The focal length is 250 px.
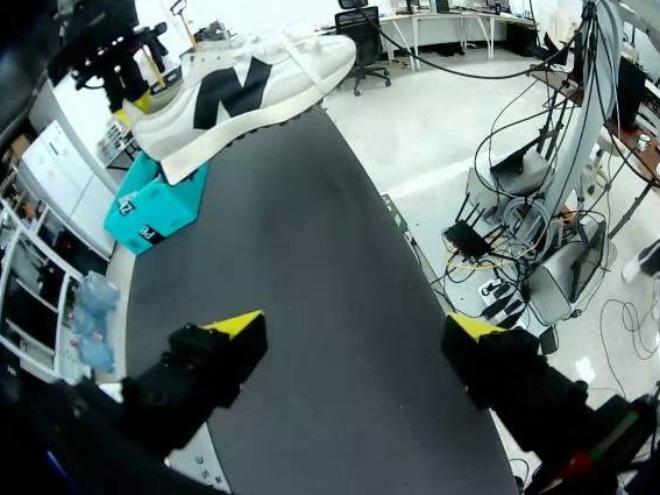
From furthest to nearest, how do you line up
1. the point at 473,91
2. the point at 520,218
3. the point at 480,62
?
the point at 480,62 → the point at 473,91 → the point at 520,218

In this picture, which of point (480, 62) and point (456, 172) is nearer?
point (456, 172)

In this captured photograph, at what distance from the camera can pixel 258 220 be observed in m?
0.484

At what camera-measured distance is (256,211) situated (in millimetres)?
501

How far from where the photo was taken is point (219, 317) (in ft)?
1.287

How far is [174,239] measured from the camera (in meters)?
0.554

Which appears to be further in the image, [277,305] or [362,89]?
[362,89]

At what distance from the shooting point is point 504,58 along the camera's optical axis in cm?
215.2

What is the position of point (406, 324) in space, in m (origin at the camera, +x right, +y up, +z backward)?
(0.100, -0.103, -0.302)

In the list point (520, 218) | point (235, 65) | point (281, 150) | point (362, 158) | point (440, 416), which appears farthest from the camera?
point (362, 158)

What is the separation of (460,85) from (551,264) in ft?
7.583

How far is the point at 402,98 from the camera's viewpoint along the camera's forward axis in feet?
6.539

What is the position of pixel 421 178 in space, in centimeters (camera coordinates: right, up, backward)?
(56.1, 41.9, -138.9)

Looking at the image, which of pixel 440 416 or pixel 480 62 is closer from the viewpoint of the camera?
pixel 440 416

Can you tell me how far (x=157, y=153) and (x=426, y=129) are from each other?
1.914 meters

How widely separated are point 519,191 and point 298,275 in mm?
990

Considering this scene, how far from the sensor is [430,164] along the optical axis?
1.467m

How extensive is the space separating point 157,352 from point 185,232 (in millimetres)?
304

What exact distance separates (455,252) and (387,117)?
1.468 m

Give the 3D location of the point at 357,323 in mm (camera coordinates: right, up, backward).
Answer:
(37, -104, -324)

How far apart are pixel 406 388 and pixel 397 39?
3720 millimetres

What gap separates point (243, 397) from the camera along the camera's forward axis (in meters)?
0.307

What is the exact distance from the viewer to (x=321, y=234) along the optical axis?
419 mm
